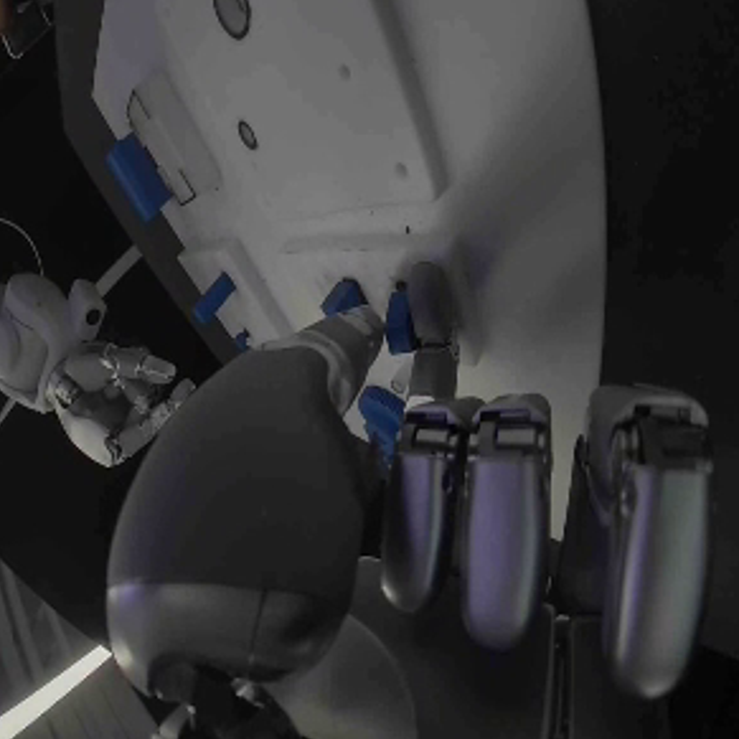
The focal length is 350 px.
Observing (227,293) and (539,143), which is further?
(227,293)

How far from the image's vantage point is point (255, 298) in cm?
23.1

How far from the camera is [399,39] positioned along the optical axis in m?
0.070

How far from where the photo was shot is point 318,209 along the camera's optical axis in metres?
0.137

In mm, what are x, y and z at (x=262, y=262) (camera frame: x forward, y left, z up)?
(216, 70, 56)

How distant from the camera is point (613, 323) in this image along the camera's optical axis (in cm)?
8.7

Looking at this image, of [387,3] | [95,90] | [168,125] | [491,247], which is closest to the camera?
[387,3]

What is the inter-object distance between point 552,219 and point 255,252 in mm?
187

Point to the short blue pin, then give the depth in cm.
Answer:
[399,316], 12.2 cm

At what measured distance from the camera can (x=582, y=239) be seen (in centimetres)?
7.6

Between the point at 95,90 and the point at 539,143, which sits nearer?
the point at 539,143

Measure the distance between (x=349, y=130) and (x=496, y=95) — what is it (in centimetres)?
4.8

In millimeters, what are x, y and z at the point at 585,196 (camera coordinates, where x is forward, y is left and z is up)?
(69, -51, 33)

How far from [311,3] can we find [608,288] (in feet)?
0.338

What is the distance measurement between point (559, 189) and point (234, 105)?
0.423 feet

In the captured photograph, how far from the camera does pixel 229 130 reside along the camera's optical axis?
0.139 metres

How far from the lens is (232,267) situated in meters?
0.231

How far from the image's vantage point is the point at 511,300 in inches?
4.11
